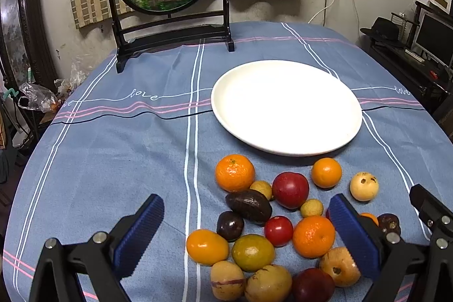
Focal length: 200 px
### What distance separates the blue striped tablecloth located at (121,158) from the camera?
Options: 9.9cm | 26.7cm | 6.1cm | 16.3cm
26.7cm

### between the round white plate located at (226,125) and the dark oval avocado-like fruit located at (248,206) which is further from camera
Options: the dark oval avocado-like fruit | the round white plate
the round white plate

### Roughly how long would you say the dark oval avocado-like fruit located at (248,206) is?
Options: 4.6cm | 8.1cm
4.6cm

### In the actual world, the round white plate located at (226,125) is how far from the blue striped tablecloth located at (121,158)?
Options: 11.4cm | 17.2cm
17.2cm

